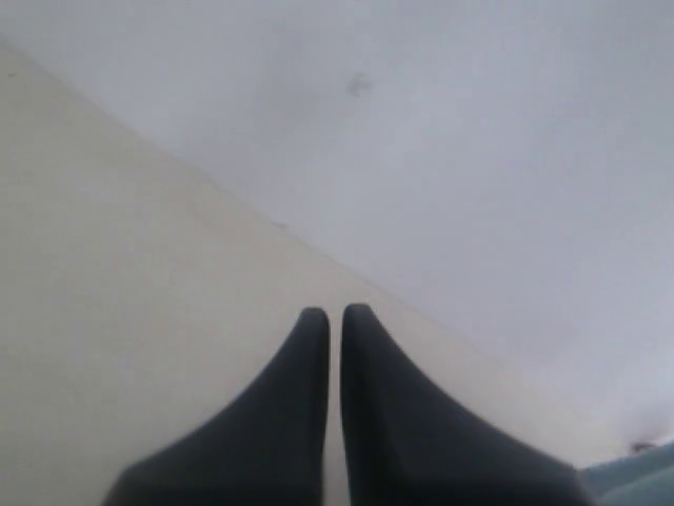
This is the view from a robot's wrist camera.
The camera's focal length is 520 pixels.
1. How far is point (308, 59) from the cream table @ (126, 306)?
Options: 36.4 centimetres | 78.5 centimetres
36.4 centimetres
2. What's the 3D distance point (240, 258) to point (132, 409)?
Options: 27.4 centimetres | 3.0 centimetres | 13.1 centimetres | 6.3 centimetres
27.4 centimetres
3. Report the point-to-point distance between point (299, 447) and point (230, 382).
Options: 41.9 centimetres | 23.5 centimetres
41.9 centimetres
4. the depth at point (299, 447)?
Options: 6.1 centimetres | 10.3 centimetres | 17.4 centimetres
6.1 centimetres
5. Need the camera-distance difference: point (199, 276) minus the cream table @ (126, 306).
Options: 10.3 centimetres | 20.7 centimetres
10.3 centimetres
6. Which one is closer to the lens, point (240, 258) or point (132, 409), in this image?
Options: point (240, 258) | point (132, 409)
point (132, 409)
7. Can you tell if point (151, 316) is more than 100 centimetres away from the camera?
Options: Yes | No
No
